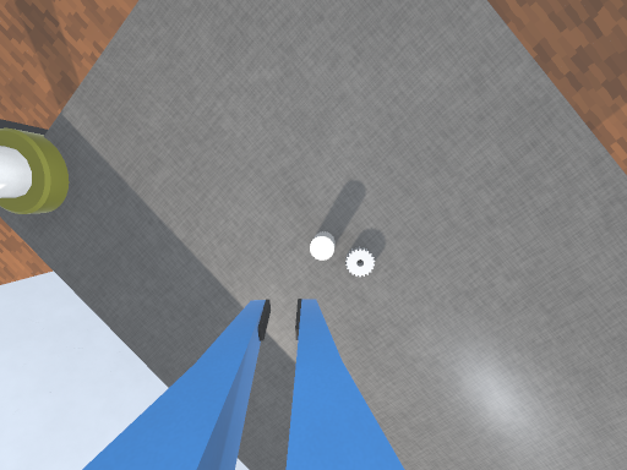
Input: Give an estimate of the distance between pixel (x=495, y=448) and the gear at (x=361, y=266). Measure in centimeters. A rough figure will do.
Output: 26 cm
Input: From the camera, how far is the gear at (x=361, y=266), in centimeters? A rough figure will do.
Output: 23 cm
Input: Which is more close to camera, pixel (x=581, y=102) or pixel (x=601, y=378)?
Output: pixel (x=601, y=378)
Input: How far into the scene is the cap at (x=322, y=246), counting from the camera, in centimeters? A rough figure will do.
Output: 22 cm
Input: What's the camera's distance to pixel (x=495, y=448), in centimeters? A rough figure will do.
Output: 26 cm
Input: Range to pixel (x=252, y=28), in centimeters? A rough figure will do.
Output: 22 cm
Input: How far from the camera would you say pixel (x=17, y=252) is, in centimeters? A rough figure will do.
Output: 141 cm
